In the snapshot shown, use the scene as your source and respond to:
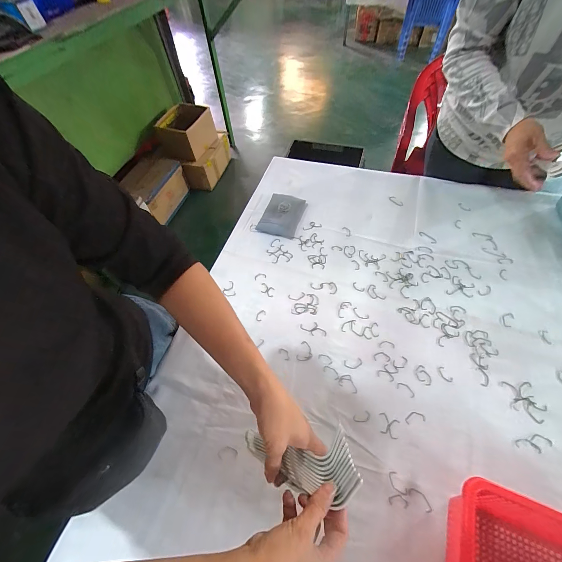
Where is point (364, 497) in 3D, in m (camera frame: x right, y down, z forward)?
(0.147, 0.384, 0.470)

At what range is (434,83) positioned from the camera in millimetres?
1195

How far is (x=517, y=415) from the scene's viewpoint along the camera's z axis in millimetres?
526

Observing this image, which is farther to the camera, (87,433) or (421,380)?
(421,380)

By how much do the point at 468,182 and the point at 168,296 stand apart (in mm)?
1015

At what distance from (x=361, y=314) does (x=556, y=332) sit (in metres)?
0.43

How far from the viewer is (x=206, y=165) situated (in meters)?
1.75

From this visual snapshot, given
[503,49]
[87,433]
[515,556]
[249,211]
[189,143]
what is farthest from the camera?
[189,143]

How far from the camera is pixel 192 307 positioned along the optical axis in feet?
1.07

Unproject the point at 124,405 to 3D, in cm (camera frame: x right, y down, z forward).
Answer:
(-23.8, 19.0, 40.2)

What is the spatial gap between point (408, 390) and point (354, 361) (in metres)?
0.12

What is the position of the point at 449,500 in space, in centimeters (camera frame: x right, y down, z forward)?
(29.2, 38.1, 46.0)

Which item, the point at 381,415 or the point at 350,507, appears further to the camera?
the point at 381,415

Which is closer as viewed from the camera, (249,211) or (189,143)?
(249,211)

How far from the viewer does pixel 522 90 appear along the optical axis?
0.57m

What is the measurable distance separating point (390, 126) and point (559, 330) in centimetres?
195.8

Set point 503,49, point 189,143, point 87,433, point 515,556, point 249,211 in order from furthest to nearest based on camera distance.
point 189,143, point 249,211, point 503,49, point 515,556, point 87,433

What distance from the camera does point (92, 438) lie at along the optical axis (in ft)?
1.19

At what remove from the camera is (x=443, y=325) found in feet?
2.09

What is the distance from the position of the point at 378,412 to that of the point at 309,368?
6.42 inches

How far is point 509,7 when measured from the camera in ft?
1.65

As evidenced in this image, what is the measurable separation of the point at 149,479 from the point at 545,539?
2.202 feet

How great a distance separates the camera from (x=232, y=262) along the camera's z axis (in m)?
0.77
